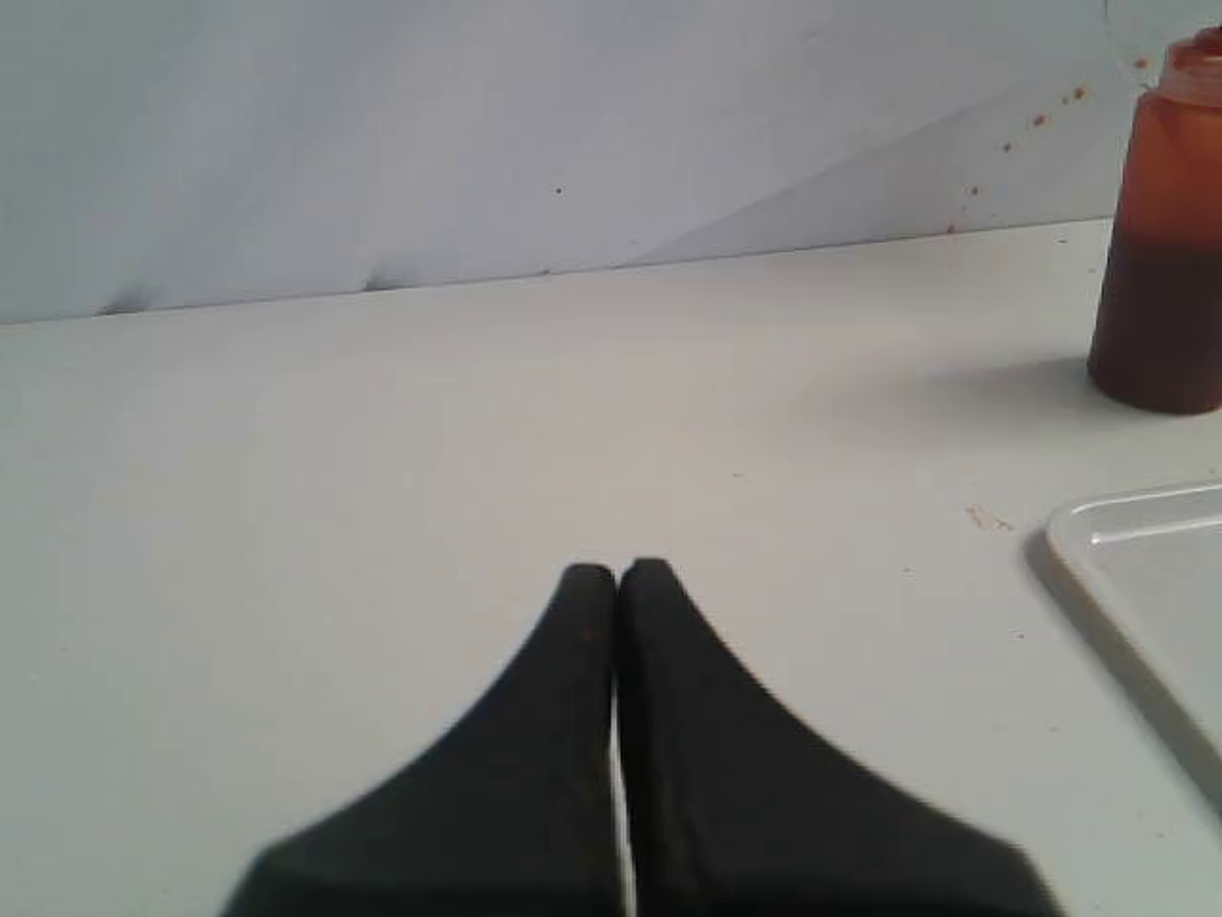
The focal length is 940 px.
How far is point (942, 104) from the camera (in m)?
0.639
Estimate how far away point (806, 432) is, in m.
0.482
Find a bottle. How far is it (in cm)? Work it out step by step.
Location: (1158, 249)
Opposite edges: (1155, 88), (1155, 411)
Apparent size = 411 - 88 = 323 px
Actual size ~ 15.2 cm
Depth = focal length * actual size / apparent size = 940 * 15.2 / 323 = 44.2 cm
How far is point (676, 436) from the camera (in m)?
0.489
